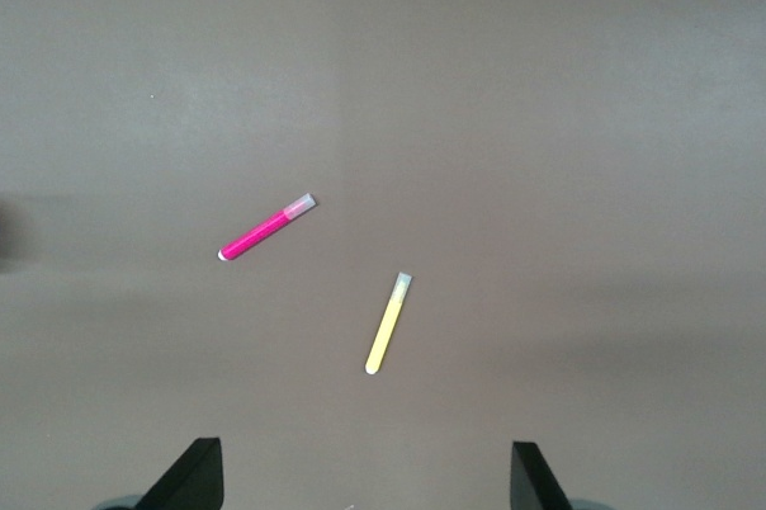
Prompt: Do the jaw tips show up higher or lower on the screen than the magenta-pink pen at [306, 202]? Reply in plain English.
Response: The jaw tips are lower in the picture.

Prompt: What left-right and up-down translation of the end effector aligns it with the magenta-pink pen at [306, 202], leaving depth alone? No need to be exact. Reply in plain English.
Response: Roughly 10 centimetres left and 9 centimetres up.

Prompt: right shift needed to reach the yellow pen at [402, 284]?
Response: yes

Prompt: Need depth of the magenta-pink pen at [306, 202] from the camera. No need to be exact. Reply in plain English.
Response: Looks like 57 centimetres.

